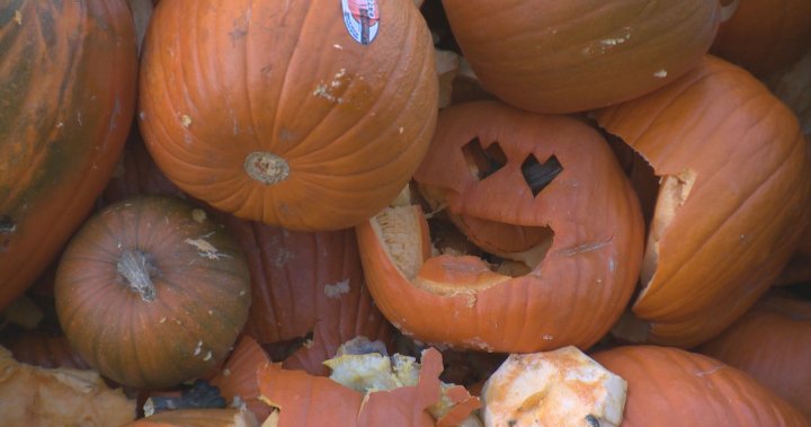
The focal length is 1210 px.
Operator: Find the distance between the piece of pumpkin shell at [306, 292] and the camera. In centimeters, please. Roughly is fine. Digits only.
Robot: 116
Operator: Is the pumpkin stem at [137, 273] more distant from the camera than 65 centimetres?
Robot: yes
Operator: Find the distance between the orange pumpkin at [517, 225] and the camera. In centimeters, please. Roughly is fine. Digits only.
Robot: 114
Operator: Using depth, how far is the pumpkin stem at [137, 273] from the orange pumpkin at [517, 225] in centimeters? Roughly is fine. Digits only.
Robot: 36
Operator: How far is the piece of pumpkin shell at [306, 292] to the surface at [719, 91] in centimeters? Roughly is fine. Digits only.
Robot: 43
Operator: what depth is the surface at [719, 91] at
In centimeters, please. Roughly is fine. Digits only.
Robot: 112
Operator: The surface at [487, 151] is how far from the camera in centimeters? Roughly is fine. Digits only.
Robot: 116
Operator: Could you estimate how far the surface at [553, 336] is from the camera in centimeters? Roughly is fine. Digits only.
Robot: 108
